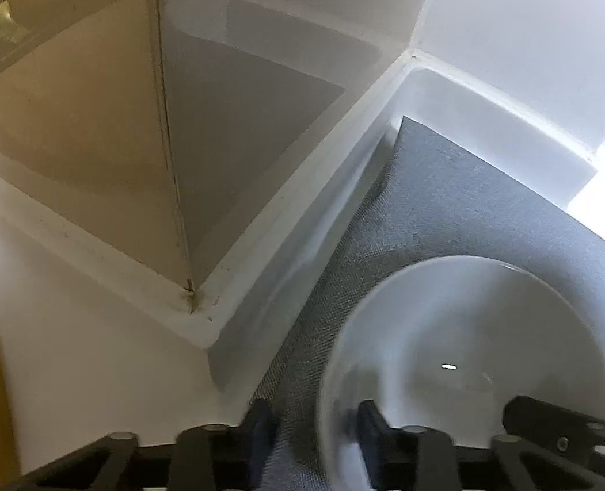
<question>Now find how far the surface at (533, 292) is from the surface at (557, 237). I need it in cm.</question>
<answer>roughly 13.1 centimeters</answer>
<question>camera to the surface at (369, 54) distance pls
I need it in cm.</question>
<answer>Its depth is about 19.5 centimeters.</answer>
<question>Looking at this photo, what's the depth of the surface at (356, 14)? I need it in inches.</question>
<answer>It's roughly 5.8 inches from the lens.</answer>
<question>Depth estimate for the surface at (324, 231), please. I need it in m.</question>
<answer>0.215 meters or so.</answer>
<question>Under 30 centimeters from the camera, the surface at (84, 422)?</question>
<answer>yes</answer>
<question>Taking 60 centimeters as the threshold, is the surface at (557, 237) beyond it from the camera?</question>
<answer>no</answer>
